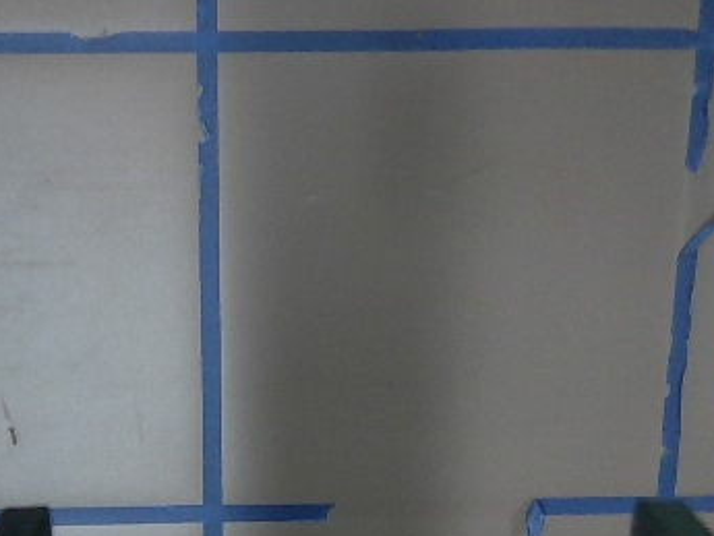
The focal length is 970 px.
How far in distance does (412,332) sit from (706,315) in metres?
0.148

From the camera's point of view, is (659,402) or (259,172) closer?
(259,172)

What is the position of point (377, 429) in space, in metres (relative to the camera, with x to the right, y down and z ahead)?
(0.010, 0.082, 0.495)

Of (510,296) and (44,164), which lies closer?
(44,164)

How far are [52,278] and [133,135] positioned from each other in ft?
0.264

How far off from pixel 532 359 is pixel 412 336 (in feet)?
0.204

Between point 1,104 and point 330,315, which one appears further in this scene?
point 330,315

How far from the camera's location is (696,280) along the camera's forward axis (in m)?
0.499

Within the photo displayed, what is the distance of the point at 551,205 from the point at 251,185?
147 mm

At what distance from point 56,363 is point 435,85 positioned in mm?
229

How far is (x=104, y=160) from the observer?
45.6 centimetres

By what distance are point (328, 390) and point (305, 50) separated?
0.548ft

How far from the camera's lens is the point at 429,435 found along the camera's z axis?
0.498m

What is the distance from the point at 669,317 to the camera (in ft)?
1.644

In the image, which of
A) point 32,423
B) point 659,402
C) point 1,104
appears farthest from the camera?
point 659,402

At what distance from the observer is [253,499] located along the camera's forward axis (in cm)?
49.4

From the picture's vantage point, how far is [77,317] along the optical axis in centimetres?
46.7

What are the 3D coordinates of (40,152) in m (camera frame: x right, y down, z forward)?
(-0.150, -0.055, 0.451)

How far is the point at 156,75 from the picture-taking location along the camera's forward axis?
452 millimetres

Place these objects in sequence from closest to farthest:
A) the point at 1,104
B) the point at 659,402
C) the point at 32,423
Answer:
the point at 1,104 → the point at 32,423 → the point at 659,402

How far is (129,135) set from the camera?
1.493 ft

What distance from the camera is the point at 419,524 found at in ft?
1.662

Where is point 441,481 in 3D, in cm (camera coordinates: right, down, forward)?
(4.4, 11.0, 50.4)
